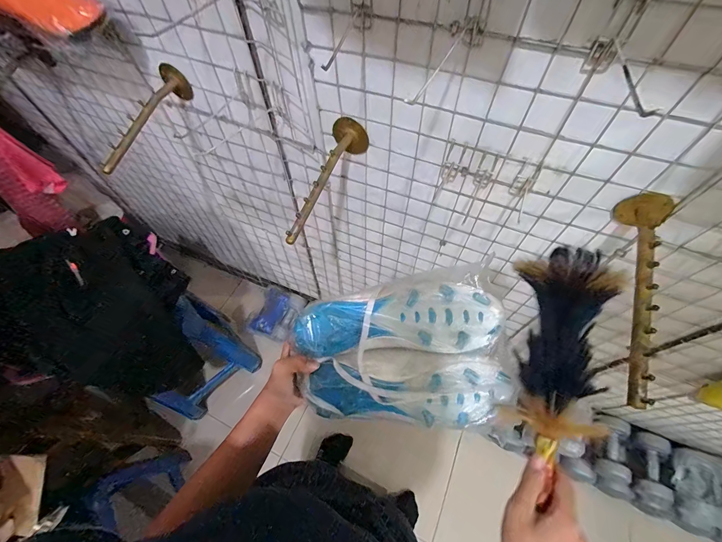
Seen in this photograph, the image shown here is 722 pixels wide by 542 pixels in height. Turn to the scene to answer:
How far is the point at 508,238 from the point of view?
25.04 inches

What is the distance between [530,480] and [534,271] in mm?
215

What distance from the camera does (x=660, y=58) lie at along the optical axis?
0.333 meters

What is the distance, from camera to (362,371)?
37.6 centimetres

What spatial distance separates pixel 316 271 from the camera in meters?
1.151

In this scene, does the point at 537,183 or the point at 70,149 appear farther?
the point at 70,149

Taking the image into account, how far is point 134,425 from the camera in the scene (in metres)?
1.067

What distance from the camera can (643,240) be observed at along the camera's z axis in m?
0.441

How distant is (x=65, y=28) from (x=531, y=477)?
0.950 meters

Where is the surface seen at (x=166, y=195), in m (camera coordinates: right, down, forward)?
(-0.735, -0.286, 1.159)

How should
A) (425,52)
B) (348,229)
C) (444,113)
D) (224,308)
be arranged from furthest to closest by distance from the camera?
1. (224,308)
2. (348,229)
3. (444,113)
4. (425,52)

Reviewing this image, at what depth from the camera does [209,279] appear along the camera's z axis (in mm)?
1659

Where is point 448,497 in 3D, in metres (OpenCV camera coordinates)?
(0.314, 0.813, 1.102)

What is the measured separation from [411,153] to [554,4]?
0.271 meters

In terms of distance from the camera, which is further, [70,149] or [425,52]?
[70,149]

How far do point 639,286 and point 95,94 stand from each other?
4.089 feet

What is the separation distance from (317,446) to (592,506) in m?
1.139

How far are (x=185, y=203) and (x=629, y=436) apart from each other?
181.7cm

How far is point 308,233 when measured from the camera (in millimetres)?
972

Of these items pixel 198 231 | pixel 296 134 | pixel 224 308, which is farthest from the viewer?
pixel 224 308

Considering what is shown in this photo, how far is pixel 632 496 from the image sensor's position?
1.005 m

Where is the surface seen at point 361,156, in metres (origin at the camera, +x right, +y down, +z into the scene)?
(0.001, -0.233, 0.623)

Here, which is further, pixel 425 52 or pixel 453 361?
pixel 425 52
